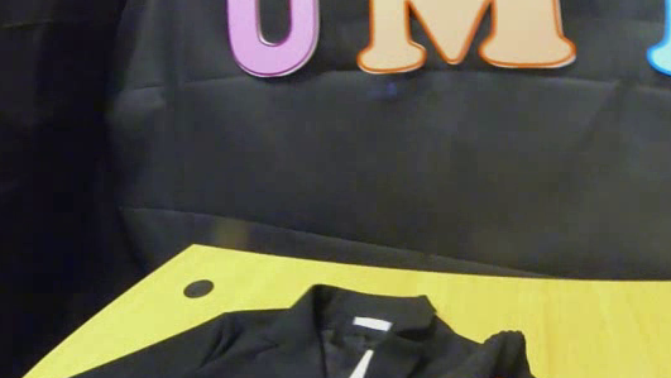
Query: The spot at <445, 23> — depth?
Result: 64.9 cm
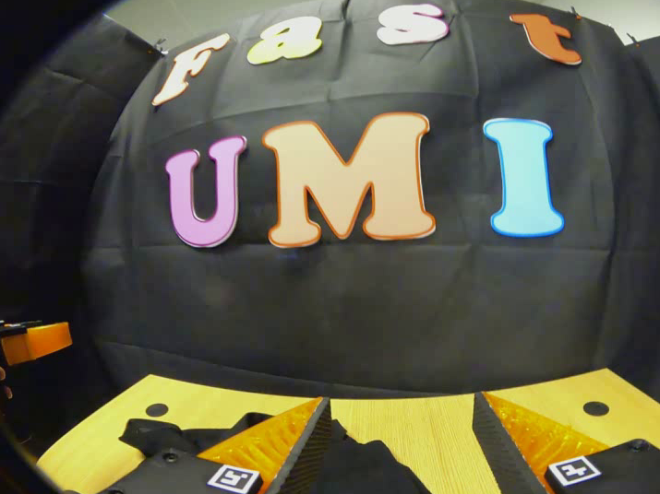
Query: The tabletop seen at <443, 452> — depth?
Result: 33.2 cm
